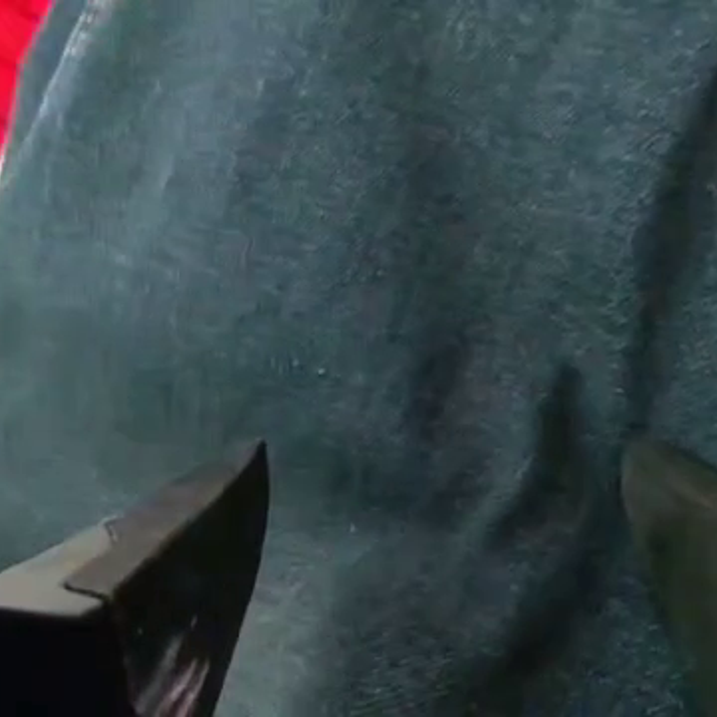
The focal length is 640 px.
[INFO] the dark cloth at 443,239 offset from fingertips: Left 0.1 inches, then up 1.4 inches, then forward 0.7 inches.
